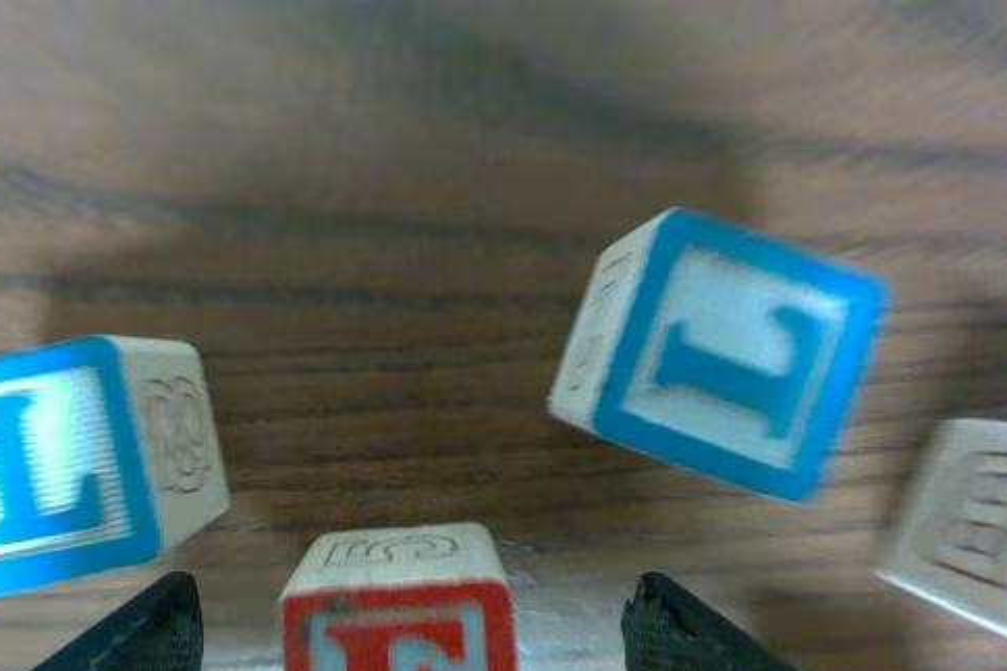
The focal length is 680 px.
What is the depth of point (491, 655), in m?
0.09
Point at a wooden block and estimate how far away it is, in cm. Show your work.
Position in the image: (395, 605)
Endpoints: (285, 649), (511, 633)
Apparent size = sqrt((511 - 285)**2 + (649 - 633)**2) = 227 px
Real size ~ 2.9 cm
Distance from the camera = focal length * real size / apparent size = 680 * 2.9 / 227 = 8.7 cm
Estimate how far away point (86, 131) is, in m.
0.12
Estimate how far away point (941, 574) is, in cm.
10.0
